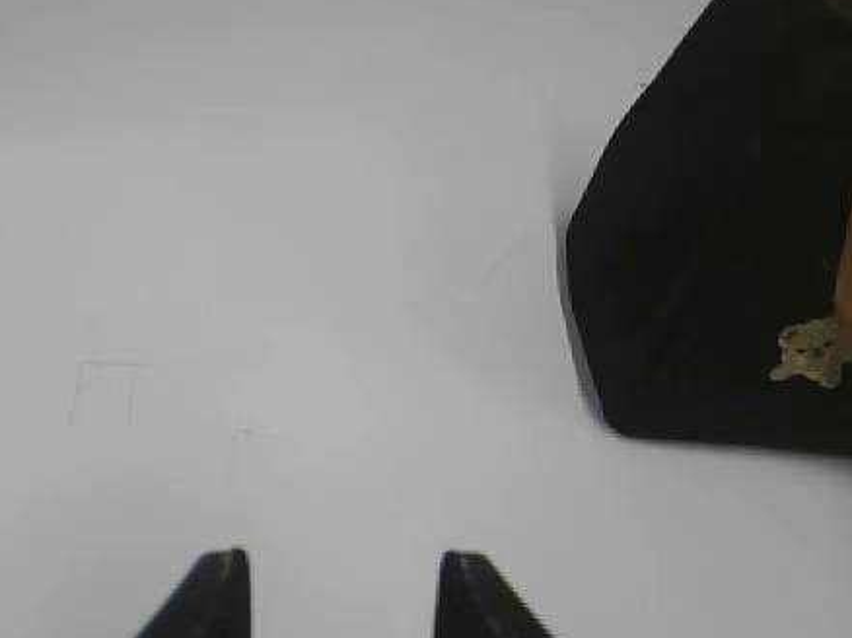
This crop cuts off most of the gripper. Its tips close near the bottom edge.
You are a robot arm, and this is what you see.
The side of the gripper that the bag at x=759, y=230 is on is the right.
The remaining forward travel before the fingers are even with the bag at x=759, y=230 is 0.282 m.
